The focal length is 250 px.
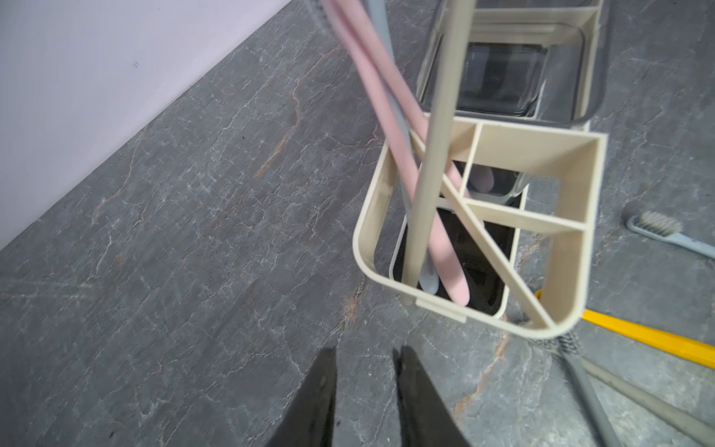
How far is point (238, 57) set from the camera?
13.37 inches

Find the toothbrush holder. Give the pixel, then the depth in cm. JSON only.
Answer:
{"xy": [573, 251], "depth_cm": 8.6}

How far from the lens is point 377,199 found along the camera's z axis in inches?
4.46

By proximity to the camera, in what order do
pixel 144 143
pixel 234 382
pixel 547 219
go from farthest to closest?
1. pixel 144 143
2. pixel 234 382
3. pixel 547 219

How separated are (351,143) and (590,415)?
0.844ft

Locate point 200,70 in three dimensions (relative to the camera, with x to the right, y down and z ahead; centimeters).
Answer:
(-23.6, -20.7, 37.0)

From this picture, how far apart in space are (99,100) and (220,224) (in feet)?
0.853

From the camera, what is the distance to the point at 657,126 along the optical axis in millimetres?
189

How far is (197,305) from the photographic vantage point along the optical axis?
0.245 metres

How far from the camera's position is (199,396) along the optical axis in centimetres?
21.8

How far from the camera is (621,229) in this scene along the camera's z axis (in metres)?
0.176

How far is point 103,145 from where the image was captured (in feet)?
1.194

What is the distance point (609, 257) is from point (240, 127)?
0.363 meters

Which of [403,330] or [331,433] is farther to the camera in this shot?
[403,330]

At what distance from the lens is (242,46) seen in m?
0.344

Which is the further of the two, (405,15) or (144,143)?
(144,143)

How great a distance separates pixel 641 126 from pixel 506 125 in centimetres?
18.4

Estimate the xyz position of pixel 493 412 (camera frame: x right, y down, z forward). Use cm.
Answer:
(8.7, 11.8, 16.5)
